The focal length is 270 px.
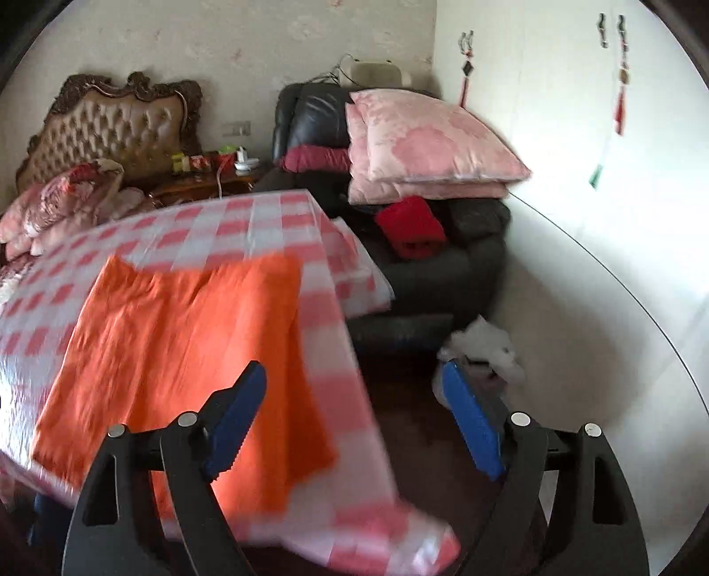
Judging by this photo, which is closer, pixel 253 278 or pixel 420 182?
pixel 253 278

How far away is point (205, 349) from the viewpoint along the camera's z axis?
178mm

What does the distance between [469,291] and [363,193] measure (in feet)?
1.523

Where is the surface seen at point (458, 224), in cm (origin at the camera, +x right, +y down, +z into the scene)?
(32.7, -22.3, 81.0)

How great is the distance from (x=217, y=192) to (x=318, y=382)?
45.46 inches

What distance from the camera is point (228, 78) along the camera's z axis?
1.037m

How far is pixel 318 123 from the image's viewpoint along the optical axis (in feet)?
3.301

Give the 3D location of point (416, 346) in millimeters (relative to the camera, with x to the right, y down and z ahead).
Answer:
(213, 182, 933)

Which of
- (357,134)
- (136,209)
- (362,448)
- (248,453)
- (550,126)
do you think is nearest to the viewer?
(248,453)

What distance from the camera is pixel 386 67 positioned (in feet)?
3.235

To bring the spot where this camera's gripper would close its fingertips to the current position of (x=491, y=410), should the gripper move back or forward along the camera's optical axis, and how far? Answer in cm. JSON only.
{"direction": "back", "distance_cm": 5.3}

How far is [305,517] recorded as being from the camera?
12.9 centimetres

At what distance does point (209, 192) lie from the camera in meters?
1.044

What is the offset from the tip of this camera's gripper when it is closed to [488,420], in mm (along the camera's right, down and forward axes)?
(40, 3, -58)

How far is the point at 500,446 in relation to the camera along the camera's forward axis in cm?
6.1

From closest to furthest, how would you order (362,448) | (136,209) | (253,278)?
(362,448), (253,278), (136,209)

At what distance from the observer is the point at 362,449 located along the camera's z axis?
172 millimetres

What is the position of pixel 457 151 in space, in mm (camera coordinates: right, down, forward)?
(296, -418, 684)

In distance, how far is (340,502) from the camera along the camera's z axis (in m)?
0.140

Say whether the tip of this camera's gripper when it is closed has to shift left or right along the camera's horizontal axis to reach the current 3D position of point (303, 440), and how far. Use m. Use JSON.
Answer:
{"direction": "left", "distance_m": 0.035}

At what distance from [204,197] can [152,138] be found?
68.6cm

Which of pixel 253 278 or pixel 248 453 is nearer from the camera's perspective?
pixel 248 453

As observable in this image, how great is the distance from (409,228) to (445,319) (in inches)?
13.35

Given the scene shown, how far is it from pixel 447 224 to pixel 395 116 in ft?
1.285

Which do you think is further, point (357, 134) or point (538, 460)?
point (357, 134)

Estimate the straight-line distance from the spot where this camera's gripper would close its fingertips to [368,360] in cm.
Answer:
95.3

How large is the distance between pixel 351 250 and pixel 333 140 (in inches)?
26.16
